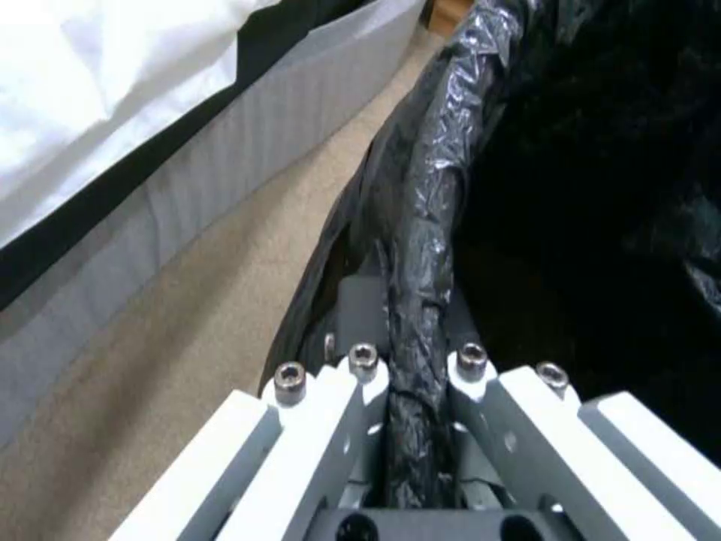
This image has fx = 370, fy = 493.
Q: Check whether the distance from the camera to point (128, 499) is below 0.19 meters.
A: No
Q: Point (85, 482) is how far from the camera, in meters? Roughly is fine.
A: 0.41 meters
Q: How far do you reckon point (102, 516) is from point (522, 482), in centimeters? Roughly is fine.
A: 49 centimeters
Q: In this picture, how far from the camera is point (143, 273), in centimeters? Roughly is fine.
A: 52 centimeters
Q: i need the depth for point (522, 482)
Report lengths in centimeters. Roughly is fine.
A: 7 centimeters
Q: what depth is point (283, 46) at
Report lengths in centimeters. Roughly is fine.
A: 56 centimeters
